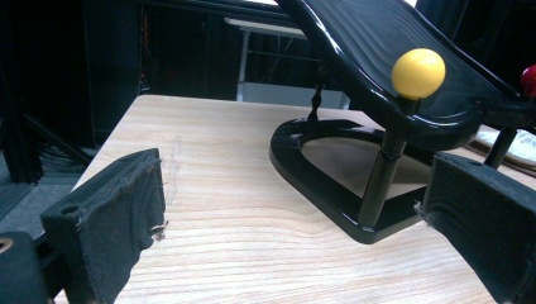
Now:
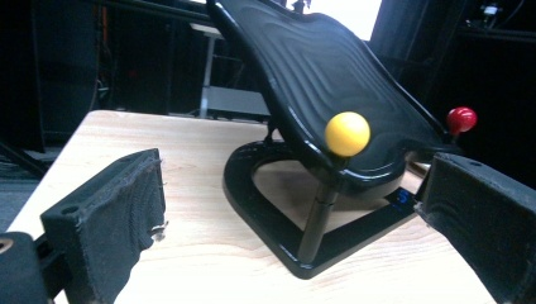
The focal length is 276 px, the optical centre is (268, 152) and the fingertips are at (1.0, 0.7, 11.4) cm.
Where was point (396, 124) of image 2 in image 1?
[460, 85]
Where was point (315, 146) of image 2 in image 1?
[381, 94]
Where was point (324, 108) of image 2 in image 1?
[381, 63]
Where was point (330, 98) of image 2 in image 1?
[386, 55]
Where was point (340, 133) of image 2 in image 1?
[410, 71]
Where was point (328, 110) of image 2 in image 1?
[385, 65]
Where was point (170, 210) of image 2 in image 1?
[219, 177]
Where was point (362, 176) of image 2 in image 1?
[433, 123]
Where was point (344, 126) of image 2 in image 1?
[415, 63]
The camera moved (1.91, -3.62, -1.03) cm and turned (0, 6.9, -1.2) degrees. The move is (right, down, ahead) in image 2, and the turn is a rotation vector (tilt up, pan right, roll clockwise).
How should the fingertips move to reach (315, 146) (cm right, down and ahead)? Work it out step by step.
Same point in image 1: (381, 94)
Lens distortion: small
With the camera's turn undone = (381, 94) rotated by (0, -6.9, 1.2) degrees = (345, 98)
Disparity in y = 98 - 146 = -48 px
Pixels from centre = 98 - 152 = -54 px
Depth = (focal length * move down - pixels from centre * move ahead) / disparity = (276 * (-3.62) - (-54) * (-1.03)) / (-48) = (-999.12 - 55.62) / (-48) = -1054.74 / (-48) = 22.0 cm
Right of the camera = (x - centre x) * depth / focal length = (315 - 268) * 22.0 / 276 = 3.7 cm
Down from the camera = (y - centre y) * depth / focal length = (146 - 152) * 22.0 / 276 = -0.5 cm
From the fingertips = (right, down, depth) - fingertips = (3.7, -0.5, 22.0) - (1.0, 0.7, 11.4) = (2.7, -1.2, 10.6) cm
If I closed now, would that point be between the fingertips? no
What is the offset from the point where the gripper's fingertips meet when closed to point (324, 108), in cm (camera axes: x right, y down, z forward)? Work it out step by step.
Same point in image 1: (381, 63)
Lens distortion: small
With the camera's turn undone = (381, 63) rotated by (0, -6.9, 1.2) degrees = (346, 69)
Disparity in y = 69 - 108 = -39 px
Pixels from centre = 69 - 152 = -83 px
Depth = (focal length * move down - pixels from centre * move ahead) / disparity = (276 * (-3.62) - (-83) * (-1.03)) / (-39) = (-999.12 - 85.49) / (-39) = -1084.61 / (-39) = 27.8 cm
Right of the camera = (x - centre x) * depth / focal length = (324 - 268) * 27.8 / 276 = 5.6 cm
Down from the camera = (y - centre y) * depth / focal length = (108 - 152) * 27.8 / 276 = -4.4 cm
From the fingertips = (right, down, depth) - fingertips = (5.6, -4.4, 27.8) - (1.0, 0.7, 11.4) = (4.6, -5.1, 16.4) cm
If I closed now, would that point be between the fingertips? no
